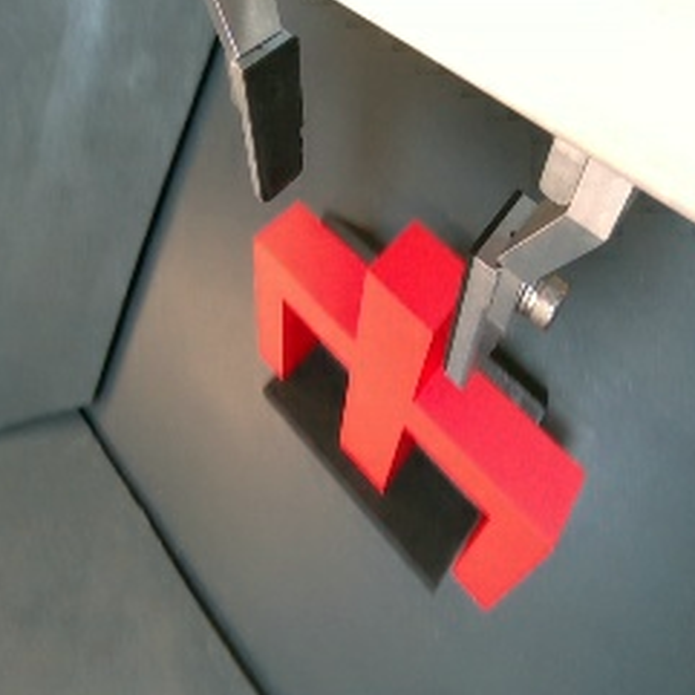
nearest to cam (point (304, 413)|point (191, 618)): point (304, 413)
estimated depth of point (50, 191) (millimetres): 305
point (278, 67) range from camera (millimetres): 142
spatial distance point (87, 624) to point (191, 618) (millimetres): 72
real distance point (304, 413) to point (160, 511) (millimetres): 171
